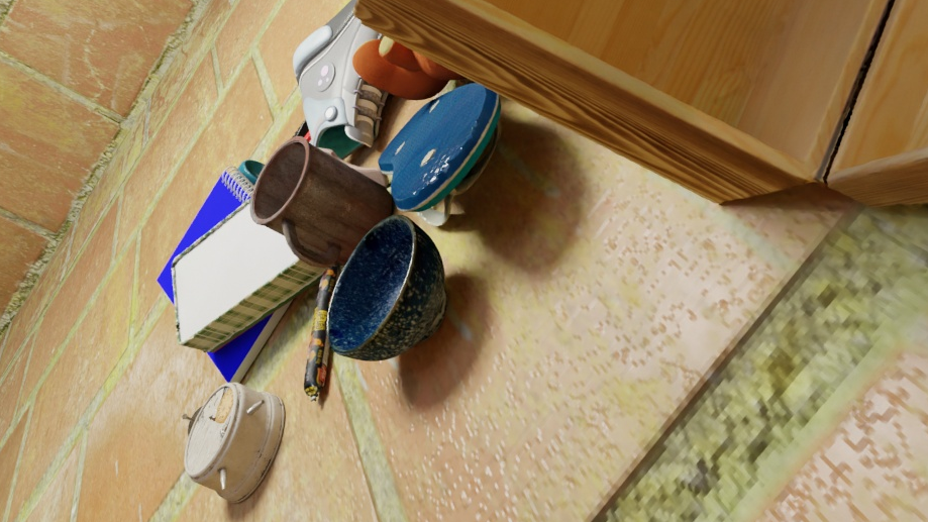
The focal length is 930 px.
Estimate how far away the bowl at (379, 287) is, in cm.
70.4
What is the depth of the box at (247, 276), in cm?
97.7
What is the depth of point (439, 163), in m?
0.74
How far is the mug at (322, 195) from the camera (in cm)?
85.9
